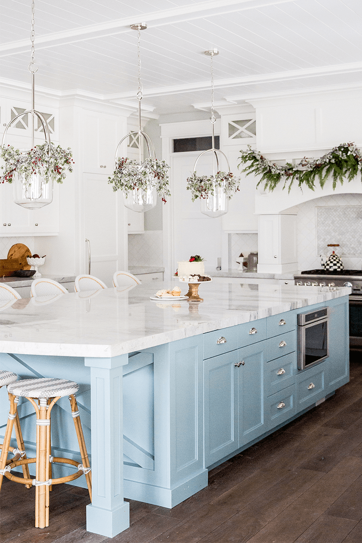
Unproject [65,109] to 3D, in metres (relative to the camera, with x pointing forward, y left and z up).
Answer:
(6.48, 1.22, 1.71)

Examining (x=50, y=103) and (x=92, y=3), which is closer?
(x=92, y=3)

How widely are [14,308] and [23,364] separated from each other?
24.6 inches

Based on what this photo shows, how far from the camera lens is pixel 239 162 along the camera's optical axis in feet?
22.6

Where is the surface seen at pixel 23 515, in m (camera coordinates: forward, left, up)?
(2.82, 0.72, -1.12)

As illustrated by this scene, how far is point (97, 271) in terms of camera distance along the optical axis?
6871mm

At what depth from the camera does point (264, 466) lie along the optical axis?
3453 mm

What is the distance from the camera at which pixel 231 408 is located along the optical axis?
11.2 ft

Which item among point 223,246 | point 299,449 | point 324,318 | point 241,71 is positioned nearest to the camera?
point 299,449

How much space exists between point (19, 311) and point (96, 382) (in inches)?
45.2

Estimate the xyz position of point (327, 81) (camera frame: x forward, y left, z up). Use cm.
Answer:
(590, -141, 182)

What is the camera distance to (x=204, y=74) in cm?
570

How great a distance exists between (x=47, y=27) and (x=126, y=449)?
3.02 metres

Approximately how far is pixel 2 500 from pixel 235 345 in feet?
4.71

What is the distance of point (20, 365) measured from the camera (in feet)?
10.4

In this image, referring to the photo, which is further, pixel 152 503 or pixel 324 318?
pixel 324 318

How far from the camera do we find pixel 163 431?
2857 millimetres

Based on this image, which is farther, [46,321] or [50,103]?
[50,103]

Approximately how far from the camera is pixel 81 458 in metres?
3.00

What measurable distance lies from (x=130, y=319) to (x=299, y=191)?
147 inches

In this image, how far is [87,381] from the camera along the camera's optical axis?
2.97m

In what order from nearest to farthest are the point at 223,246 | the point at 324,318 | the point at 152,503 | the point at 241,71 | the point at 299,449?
the point at 152,503, the point at 299,449, the point at 324,318, the point at 241,71, the point at 223,246

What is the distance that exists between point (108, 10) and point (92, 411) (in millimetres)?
2698
